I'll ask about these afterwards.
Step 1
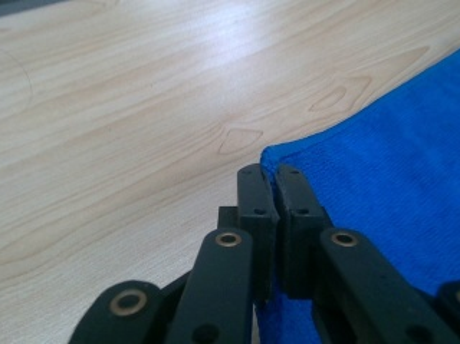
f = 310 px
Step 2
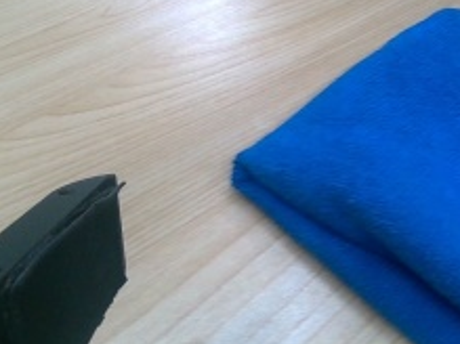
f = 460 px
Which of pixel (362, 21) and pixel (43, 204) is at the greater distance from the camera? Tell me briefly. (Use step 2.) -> I'd go with pixel (362, 21).
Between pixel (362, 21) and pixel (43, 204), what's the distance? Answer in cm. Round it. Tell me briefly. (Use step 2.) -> roughly 22cm
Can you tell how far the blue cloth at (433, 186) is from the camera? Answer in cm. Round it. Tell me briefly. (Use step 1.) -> That's 18cm.
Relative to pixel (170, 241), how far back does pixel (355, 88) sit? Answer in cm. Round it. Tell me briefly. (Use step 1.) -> by 7cm
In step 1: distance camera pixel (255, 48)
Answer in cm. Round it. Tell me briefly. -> 23cm from the camera.
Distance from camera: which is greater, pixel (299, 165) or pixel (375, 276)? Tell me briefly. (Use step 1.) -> That would be pixel (299, 165).
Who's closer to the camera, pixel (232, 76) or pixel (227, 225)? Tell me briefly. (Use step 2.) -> Pixel (227, 225) is in front.
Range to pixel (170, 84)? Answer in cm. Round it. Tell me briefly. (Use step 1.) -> Roughly 21cm.
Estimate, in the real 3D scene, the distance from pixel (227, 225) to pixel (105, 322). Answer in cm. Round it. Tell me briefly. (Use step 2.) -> 5cm or so.
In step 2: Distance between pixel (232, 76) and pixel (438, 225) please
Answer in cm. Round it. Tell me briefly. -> Roughly 12cm in a straight line.
